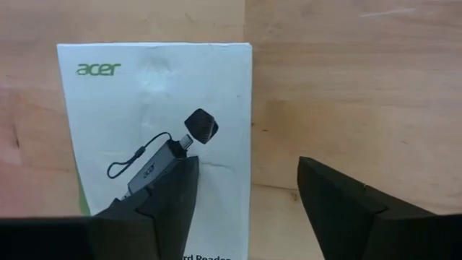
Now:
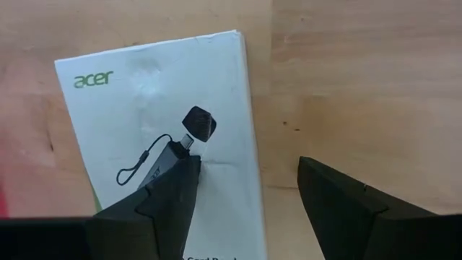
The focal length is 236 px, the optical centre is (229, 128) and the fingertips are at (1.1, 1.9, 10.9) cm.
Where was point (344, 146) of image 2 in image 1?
[307, 147]
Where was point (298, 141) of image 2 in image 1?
[266, 141]
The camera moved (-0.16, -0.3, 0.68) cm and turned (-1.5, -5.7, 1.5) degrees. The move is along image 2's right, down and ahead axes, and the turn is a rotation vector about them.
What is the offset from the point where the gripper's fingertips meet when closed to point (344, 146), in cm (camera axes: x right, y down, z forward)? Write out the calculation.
Match in image 1: (307, 147)
Lens distortion: small
Corrected for the turn = (307, 147) rotated by (1.5, 5.7, -1.5) degrees = (334, 139)
Shift in x = 334 - 344 = -10 px
Pixels from centre = 334 - 229 = 105 px
Depth = (focal length * move right - pixels from centre * move ahead) / shift = (236 * (-0.16) - 105 * 0.68) / (-10) = (-37.76 - 71.4) / (-10) = -109.16 / (-10) = 10.9 cm
Right of the camera = (x - centre x) * depth / focal length = (344 - 229) * 10.9 / 236 = 5.3 cm
Down from the camera = (y - centre y) * depth / focal length = (146 - 128) * 10.9 / 236 = 0.8 cm
From the fingertips = (right, down, depth) - fingertips = (5.3, 0.8, 10.9) - (1.1, 1.9, 10.9) = (4.2, -1.1, 0.0) cm
Would the fingertips close on that exact spot? maybe
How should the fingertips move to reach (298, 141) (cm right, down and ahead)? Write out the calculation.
Match in image 1: (266, 141)
Lens distortion: small
Corrected for the turn = (266, 141) rotated by (1.5, 5.7, -1.5) degrees = (291, 134)
Shift in x = 291 - 298 = -7 px, too small to triangulate
Estimated depth: about 10.2 cm
Right of the camera = (x - centre x) * depth / focal length = (298 - 229) * 10.2 / 236 = 3.0 cm
Down from the camera = (y - centre y) * depth / focal length = (141 - 128) * 10.2 / 236 = 0.6 cm
From the fingertips = (right, down, depth) - fingertips = (3.0, 0.6, 10.2) - (1.1, 1.9, 10.9) = (1.9, -1.3, -0.7) cm
Would the fingertips close on that exact spot? maybe
